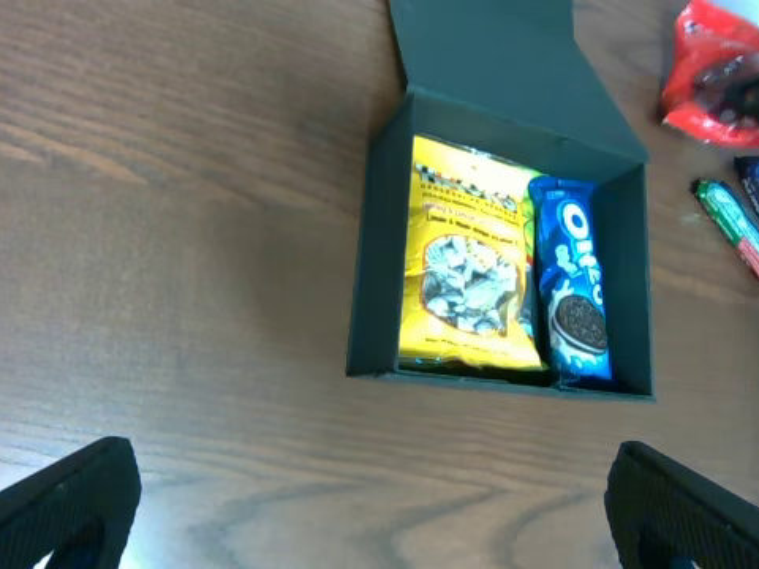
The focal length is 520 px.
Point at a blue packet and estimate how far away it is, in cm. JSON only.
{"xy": [571, 291], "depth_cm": 38.5}
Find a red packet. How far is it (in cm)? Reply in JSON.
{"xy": [725, 49], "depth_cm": 49.9}
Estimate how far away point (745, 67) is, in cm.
49.1
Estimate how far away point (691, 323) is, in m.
0.481
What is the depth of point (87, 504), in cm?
8.0
